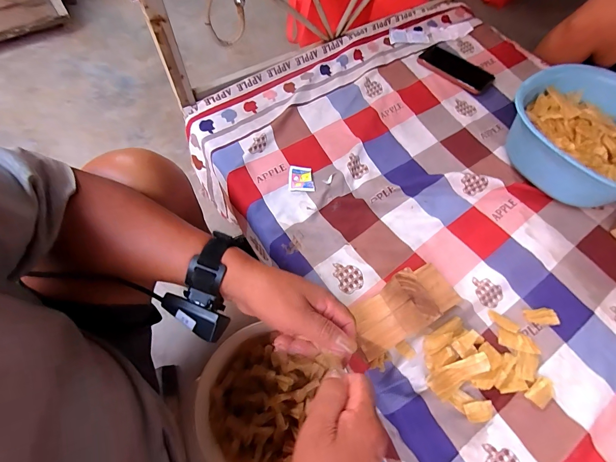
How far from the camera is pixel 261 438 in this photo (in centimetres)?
53.1

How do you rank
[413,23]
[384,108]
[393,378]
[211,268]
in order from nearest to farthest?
[211,268] → [393,378] → [384,108] → [413,23]

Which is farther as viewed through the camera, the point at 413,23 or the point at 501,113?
the point at 413,23

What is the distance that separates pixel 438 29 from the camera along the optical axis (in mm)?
766

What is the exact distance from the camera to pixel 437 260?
1.610 ft

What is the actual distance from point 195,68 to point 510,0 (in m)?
1.448

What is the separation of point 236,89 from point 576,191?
620 mm

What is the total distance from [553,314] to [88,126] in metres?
1.257

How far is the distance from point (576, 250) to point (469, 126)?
11.39 inches

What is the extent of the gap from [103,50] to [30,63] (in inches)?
9.08

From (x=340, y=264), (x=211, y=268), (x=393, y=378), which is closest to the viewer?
(x=211, y=268)

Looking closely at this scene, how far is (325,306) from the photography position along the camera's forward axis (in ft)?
1.044

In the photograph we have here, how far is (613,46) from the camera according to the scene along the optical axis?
2.380ft

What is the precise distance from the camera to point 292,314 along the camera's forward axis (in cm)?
29.6

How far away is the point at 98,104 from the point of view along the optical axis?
3.295ft

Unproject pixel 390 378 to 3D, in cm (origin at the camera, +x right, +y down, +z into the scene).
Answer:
(10.6, 18.8, 40.2)

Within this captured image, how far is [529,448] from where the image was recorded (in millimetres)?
377

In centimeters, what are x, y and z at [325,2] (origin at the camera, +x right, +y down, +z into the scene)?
(5.0, -67.5, 92.8)

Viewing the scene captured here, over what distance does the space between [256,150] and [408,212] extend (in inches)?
11.34

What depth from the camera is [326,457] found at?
23.5cm

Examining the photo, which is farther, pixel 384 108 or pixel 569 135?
pixel 384 108

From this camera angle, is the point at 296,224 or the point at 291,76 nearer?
the point at 296,224

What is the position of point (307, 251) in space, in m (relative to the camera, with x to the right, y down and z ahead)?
(0.000, 0.032, 0.488)
